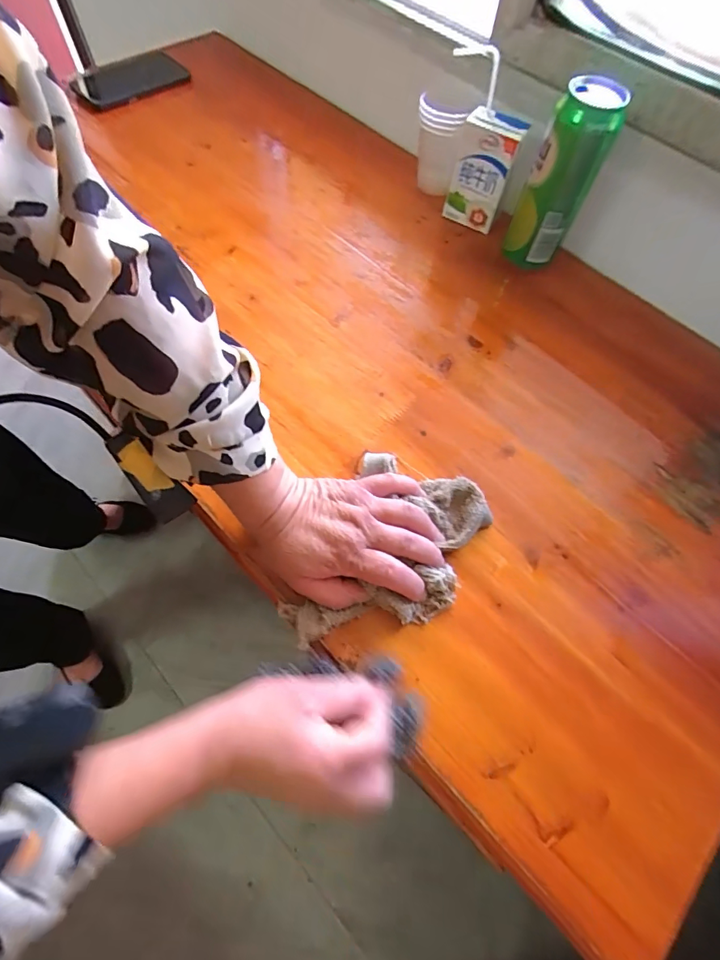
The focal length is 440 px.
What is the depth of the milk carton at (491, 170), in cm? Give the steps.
Opposite edges: (502, 111), (458, 224)
Real size ≈ 15.1 cm
Apparent size = √((502 - 458)² + (224 - 111)²) = 121 px
Depth = focal length × real size / apparent size = 440 × 15.1 / 121 = 54.9 cm
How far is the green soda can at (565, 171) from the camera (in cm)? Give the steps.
Opposite edges: (608, 78), (512, 262)
Real size ≈ 22.9 cm
Apparent size = √((608 - 512)² + (262 - 78)²) = 208 px
Depth = focal length × real size / apparent size = 440 × 22.9 / 208 = 48.4 cm
